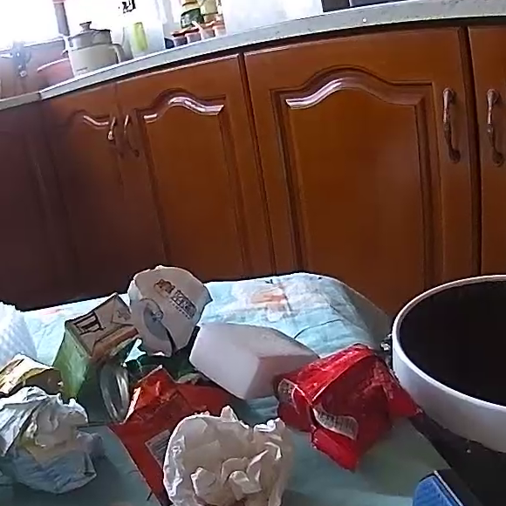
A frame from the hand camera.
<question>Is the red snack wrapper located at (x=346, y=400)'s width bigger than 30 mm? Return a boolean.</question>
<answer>true</answer>
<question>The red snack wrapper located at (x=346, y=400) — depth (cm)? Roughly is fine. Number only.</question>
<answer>28</answer>
